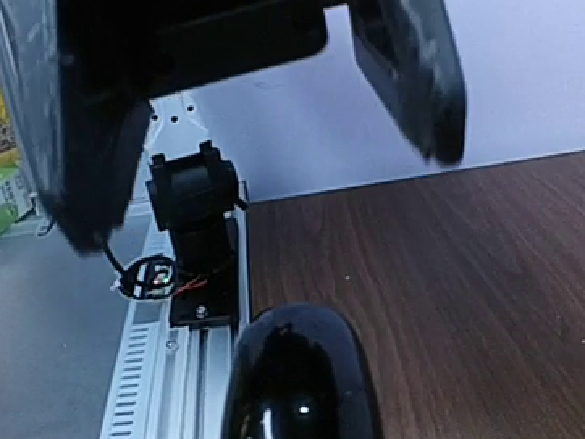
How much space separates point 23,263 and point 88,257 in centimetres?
9.7

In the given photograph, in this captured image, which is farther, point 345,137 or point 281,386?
point 345,137

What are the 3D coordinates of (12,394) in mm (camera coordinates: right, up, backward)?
(-263, -167, -454)

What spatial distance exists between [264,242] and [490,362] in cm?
30.9

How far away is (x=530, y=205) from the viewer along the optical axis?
0.640 m

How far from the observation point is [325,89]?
710 millimetres

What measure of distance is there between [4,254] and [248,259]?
0.361 m

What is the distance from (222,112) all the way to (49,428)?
1.475 feet

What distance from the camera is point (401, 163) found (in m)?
0.764

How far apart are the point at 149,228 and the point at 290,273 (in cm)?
22.8

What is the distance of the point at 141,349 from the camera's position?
499 millimetres

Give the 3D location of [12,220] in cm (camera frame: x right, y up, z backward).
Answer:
(-42.5, -0.4, -76.0)

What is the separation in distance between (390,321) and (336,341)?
430 millimetres

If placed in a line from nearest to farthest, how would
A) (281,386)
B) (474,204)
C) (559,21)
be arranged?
(281,386)
(474,204)
(559,21)

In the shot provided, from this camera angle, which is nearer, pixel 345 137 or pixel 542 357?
pixel 542 357

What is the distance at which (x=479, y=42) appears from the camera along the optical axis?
0.714 metres

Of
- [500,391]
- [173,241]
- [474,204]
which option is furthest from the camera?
[474,204]

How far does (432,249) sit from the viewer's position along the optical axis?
1.935 ft

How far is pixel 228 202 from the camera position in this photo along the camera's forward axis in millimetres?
545

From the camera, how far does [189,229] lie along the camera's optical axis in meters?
0.555

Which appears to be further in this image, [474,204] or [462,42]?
[462,42]

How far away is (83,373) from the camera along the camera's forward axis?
0.475 meters

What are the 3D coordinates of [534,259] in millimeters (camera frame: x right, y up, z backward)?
(256, -43, -544)
